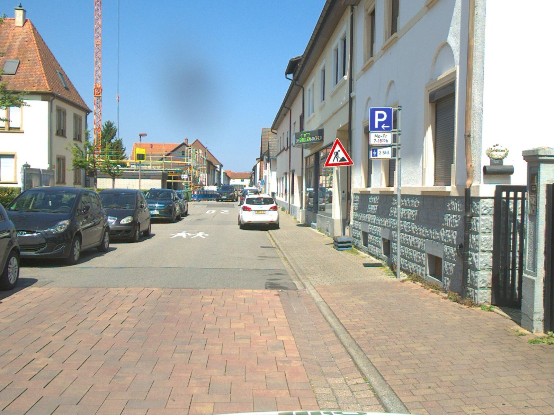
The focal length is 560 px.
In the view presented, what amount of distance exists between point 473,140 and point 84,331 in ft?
18.0

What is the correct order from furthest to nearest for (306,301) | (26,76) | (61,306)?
(26,76) → (306,301) → (61,306)

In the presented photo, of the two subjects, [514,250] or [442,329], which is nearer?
[442,329]

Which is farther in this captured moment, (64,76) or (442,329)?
(64,76)

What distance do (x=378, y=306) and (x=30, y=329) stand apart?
14.5 ft

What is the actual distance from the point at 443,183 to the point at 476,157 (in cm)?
161

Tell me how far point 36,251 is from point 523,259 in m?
9.25

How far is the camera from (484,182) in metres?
7.36

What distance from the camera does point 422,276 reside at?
9760 mm

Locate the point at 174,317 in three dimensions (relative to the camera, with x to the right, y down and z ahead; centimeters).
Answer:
(-133, 137, 733)

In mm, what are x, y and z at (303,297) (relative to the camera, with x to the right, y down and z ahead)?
(422, 1386, 9020)

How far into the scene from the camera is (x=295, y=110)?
113 feet

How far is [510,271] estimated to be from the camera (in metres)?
7.20

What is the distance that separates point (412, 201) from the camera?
410 inches

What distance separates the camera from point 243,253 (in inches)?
598

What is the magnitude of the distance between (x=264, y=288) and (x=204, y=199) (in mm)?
48836

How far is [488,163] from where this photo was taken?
7371 millimetres

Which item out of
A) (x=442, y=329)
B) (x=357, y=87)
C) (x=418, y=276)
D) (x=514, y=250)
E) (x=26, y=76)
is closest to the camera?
(x=442, y=329)

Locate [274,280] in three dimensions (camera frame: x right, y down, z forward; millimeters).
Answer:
(-55, 1315, 10533)

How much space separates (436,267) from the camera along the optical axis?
372 inches

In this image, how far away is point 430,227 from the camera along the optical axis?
938cm

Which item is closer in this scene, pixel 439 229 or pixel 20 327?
pixel 20 327

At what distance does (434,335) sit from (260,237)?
49.2 feet
